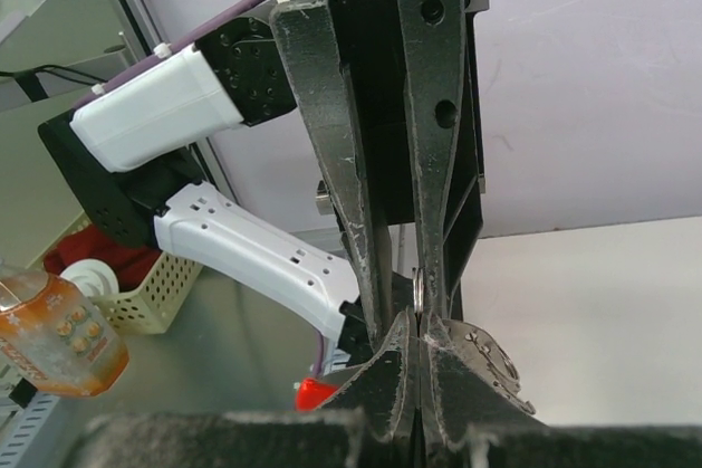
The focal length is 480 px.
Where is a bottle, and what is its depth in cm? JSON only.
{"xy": [41, 330], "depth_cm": 49.7}
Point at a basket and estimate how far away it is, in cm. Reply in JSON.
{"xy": [153, 302], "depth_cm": 61.5}
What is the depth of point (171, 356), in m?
0.612
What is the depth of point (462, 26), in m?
0.157
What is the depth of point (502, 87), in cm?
62.7
